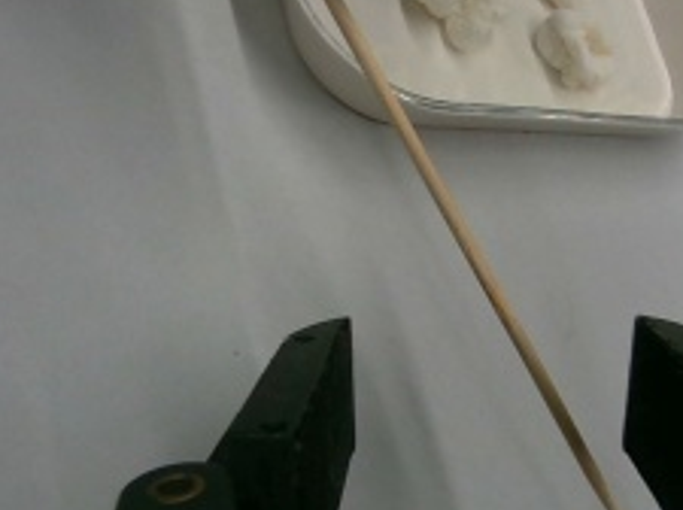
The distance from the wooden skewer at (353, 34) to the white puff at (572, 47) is 0.077 m.
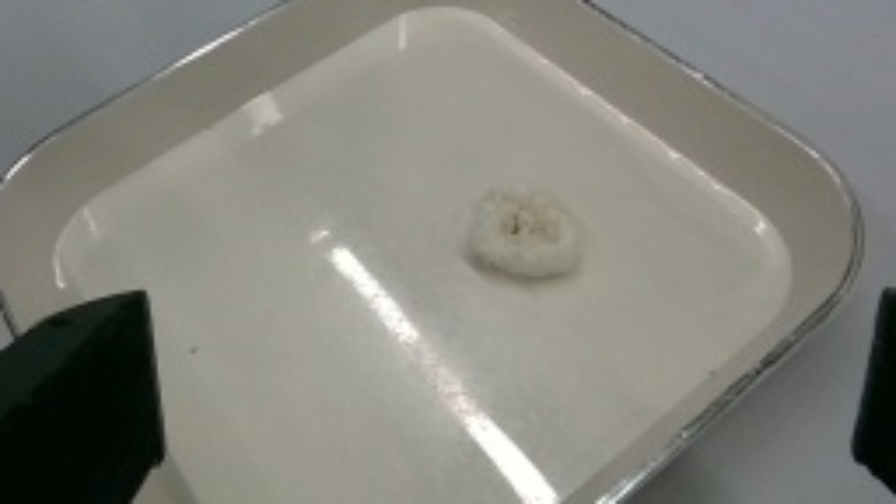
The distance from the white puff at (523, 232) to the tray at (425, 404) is 0.042 m.
